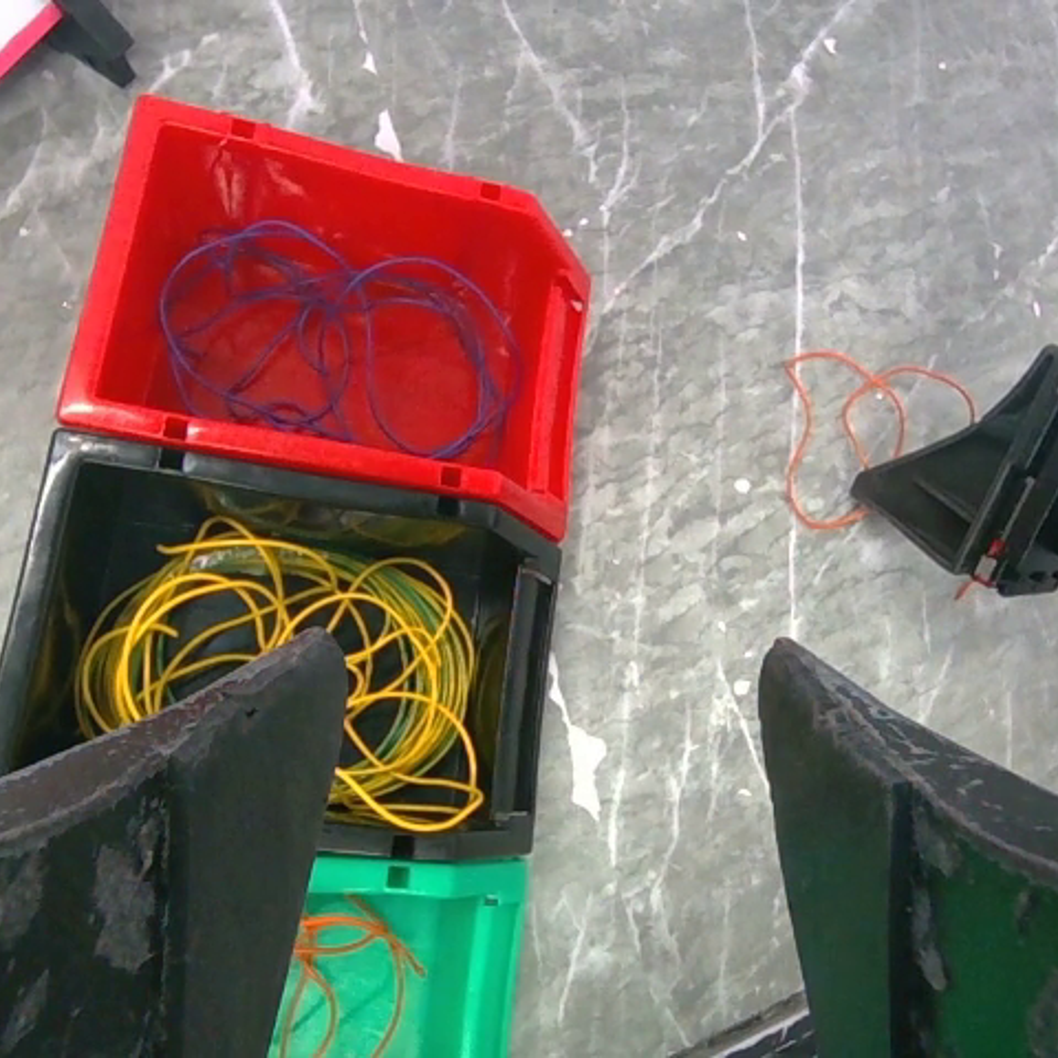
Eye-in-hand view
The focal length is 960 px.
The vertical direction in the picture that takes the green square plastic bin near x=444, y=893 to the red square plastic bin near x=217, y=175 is up.
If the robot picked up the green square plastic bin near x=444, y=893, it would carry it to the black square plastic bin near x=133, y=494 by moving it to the left in the frame.
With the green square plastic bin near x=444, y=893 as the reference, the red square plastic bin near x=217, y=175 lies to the left in the picture.
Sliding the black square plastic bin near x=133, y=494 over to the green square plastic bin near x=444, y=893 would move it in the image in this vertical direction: down.
